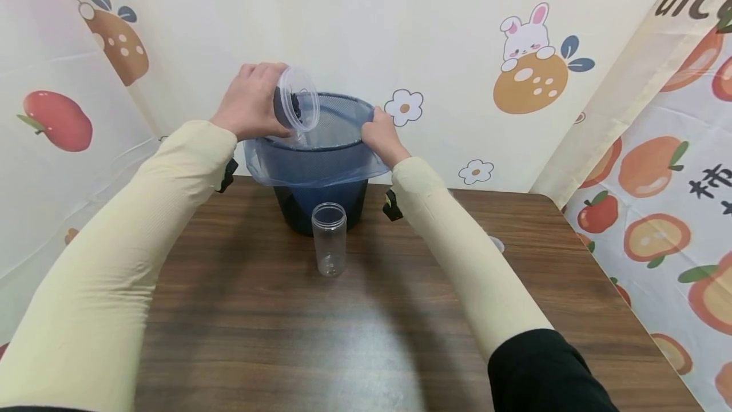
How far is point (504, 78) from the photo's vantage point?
21.24 inches

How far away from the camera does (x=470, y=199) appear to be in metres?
0.727

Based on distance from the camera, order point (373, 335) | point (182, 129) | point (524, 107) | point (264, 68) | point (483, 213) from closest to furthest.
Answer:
point (182, 129) < point (264, 68) < point (373, 335) < point (524, 107) < point (483, 213)

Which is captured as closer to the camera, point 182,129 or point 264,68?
point 182,129

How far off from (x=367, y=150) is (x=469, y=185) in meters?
0.424

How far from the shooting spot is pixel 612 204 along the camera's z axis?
60.5cm

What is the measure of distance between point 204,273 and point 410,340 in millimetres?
400

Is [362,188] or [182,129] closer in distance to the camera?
[182,129]

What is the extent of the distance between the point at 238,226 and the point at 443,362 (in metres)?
0.500

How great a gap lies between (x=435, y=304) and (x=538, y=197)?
1.601 feet

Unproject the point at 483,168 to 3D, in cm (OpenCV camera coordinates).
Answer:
(31.5, -11.2, 71.0)

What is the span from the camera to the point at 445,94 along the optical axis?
560 mm

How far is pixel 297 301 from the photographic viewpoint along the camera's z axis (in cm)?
47.8

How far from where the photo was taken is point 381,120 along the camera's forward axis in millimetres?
401

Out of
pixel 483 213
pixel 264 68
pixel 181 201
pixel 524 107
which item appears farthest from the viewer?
pixel 483 213

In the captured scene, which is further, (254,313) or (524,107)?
(524,107)

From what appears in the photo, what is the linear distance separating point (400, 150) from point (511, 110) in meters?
0.371

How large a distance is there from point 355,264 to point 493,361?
354 mm

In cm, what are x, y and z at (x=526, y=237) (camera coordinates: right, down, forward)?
(37.9, 8.2, 62.7)

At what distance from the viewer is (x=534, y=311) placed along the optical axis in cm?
23.7

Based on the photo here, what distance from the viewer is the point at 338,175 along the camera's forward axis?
44.7 cm

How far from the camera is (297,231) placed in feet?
2.013

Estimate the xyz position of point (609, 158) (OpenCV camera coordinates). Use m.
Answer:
(0.557, -0.121, 0.606)
